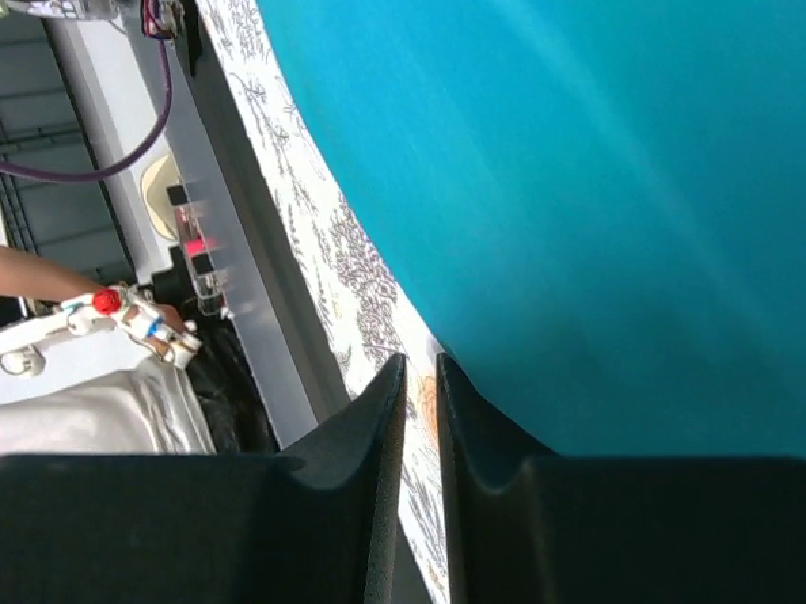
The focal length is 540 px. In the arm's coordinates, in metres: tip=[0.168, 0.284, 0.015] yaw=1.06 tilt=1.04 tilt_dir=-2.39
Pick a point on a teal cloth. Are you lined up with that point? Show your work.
Teal cloth: pixel (596, 160)
Going straight down, the gripper lands at: (450, 351)
Offset right in the picture: about 0.038 m
Offset up in the picture: about 0.068 m
Picture right, in the arm's axes = (cos(yaw), sin(yaw)) = (cos(1.06), sin(1.06)) = (0.489, 0.872)
Picture up, in the arm's axes = (-sin(yaw), cos(yaw)) = (-0.872, 0.489)
Move = offset right * picture right + offset up * picture up = 0.038 * (0.489, 0.872) + 0.068 * (-0.872, 0.489) = (-0.041, 0.066) m
Goal = tip + move = (0.168, 0.284) + (-0.041, 0.066) = (0.127, 0.350) m
Distance to move = sqrt((-0.041)^2 + 0.066^2) = 0.078 m
Lined up (within 0.02 m)? 0.078 >= 0.02, so no
